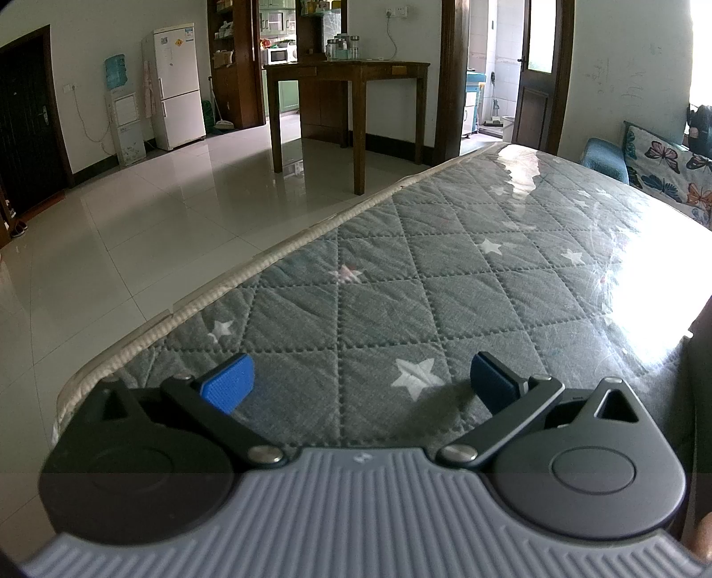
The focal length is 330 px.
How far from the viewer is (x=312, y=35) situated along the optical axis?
2415mm

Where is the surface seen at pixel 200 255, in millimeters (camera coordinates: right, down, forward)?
(-744, -120, 1395)

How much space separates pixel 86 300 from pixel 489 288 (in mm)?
1618

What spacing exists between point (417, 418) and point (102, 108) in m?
4.060

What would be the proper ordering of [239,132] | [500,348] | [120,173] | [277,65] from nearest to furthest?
[500,348] → [277,65] → [120,173] → [239,132]

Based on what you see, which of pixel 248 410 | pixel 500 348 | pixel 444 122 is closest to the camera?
pixel 248 410

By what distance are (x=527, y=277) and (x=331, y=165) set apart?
2.264 m

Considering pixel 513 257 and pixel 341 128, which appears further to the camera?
pixel 341 128

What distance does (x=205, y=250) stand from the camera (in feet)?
4.662

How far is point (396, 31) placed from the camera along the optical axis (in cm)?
185.9

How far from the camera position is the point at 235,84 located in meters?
3.116

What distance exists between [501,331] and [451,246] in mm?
88

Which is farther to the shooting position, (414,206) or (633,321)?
(414,206)

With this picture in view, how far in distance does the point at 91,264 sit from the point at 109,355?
69.01 inches

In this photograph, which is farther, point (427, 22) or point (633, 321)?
point (427, 22)

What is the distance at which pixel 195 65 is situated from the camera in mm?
2698

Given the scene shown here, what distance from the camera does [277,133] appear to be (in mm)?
2008

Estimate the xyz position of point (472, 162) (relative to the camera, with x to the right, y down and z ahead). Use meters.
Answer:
(0.148, -0.160, 0.411)

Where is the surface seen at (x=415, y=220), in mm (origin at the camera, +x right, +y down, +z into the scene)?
(44, -51, 275)

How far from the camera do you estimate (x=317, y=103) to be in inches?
104.06

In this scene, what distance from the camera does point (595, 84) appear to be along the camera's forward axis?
1.306m

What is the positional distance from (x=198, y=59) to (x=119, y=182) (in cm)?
190.9

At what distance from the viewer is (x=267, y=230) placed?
1.562 metres
